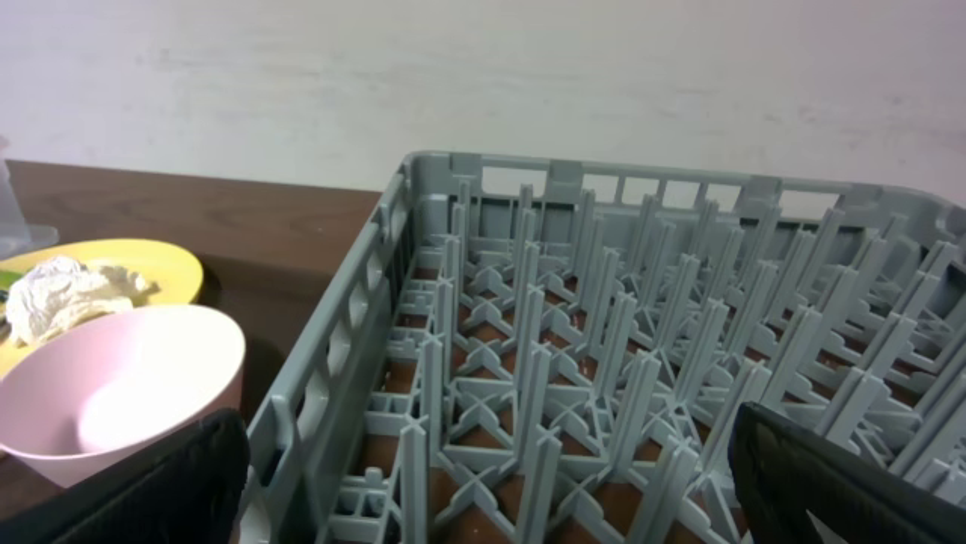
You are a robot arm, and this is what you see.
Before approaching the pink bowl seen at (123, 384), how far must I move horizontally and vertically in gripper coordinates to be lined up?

The gripper should go 22.1 cm left and 11.8 cm down.

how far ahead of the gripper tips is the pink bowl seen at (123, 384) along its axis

About 17.0 cm, forward only.

